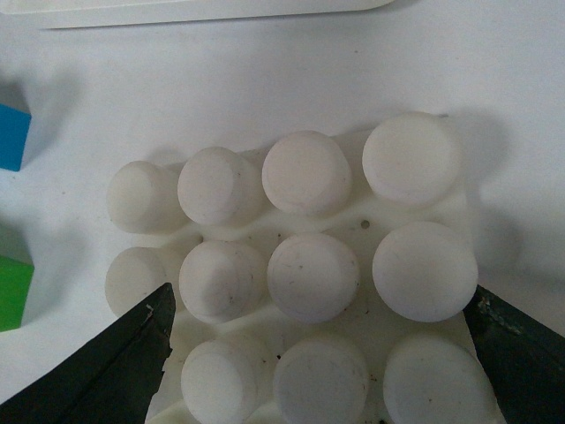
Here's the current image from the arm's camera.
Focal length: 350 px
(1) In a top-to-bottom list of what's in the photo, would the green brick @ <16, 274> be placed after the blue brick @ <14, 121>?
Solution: yes
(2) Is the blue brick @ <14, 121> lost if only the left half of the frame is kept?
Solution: no
